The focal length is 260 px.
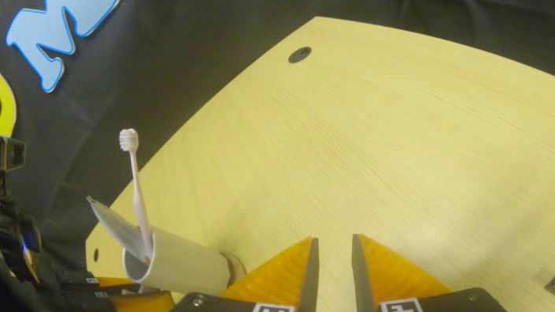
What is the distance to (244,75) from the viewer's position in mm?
613

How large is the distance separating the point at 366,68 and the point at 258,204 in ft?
0.911

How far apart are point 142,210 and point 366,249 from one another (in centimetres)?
18.5

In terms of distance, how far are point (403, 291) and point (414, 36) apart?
429mm

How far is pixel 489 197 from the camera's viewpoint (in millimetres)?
167

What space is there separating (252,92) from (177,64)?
217 mm

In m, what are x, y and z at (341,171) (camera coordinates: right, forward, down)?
(0.071, 0.283, 0.019)

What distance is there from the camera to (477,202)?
0.173 metres

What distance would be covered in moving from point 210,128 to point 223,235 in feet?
0.951

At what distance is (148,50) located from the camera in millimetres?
500

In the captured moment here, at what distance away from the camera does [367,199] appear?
244 millimetres

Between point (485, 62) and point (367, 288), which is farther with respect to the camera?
point (485, 62)

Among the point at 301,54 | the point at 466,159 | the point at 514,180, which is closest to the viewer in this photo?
the point at 514,180

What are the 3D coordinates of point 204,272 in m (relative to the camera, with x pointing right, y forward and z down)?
(-0.081, 0.238, 0.135)

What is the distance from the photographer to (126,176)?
701 mm

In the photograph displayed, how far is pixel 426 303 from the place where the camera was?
2.55 inches

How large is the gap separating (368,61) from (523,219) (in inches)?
13.43

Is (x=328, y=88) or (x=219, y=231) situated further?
(x=328, y=88)

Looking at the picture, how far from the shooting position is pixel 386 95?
309 mm

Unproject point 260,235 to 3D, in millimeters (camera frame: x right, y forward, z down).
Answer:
(-23, 296, 107)

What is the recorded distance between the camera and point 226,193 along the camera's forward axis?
0.378 m

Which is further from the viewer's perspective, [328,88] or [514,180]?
[328,88]

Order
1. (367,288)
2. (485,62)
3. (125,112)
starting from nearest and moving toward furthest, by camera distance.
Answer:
(367,288) < (485,62) < (125,112)
